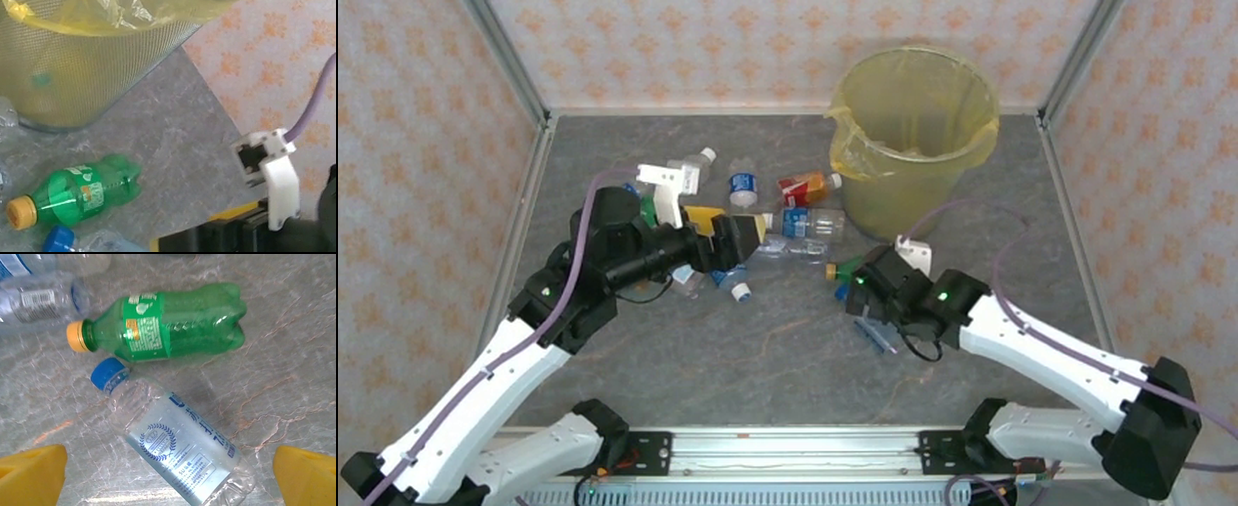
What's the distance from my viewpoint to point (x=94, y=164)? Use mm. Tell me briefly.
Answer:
Depth: 461 millimeters.
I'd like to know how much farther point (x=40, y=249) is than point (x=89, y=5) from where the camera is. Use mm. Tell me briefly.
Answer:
113 millimeters more distance.
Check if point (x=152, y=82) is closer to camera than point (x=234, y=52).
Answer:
Yep.
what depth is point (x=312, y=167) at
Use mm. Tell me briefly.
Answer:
Somewhere near 789 millimeters.
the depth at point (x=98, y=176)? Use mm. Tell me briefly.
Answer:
Maybe 447 millimeters.
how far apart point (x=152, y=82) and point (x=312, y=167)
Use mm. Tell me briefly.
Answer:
352 millimeters
